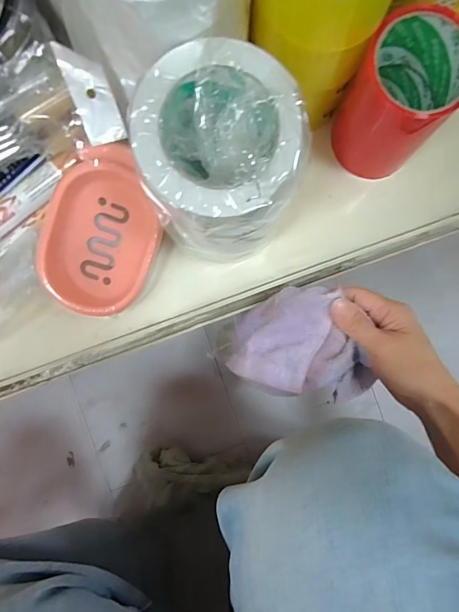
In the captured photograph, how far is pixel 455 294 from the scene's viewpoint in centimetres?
58.5

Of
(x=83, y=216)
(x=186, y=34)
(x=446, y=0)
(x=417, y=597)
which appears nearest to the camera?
(x=417, y=597)

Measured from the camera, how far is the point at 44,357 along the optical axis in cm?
41.8

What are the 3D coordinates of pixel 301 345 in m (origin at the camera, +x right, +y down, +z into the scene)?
(0.068, 0.038, 0.361)

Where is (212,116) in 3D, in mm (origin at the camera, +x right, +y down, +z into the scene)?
(-11, -131, 285)

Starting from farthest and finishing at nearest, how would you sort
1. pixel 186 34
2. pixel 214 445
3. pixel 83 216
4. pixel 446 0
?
1. pixel 214 445
2. pixel 83 216
3. pixel 446 0
4. pixel 186 34

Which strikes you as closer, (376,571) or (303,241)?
(376,571)

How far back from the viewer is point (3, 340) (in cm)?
41.3

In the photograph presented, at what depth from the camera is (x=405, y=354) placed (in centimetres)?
32.6

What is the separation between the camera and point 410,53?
35.5cm

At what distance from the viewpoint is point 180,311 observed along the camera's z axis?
427 mm

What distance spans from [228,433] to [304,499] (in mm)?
373

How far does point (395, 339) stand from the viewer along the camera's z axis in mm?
331

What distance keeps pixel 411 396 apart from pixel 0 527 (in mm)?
585

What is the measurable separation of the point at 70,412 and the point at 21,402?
7.0cm

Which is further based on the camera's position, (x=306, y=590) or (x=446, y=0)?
(x=446, y=0)

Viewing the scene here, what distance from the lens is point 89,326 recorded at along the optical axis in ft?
1.36

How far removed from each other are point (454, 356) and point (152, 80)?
562mm

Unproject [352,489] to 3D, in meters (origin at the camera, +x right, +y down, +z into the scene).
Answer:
(0.062, 0.093, 0.186)

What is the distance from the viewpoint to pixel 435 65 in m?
0.35

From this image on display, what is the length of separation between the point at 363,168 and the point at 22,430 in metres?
0.56

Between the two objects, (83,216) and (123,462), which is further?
(123,462)

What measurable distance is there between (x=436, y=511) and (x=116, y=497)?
18.73 inches
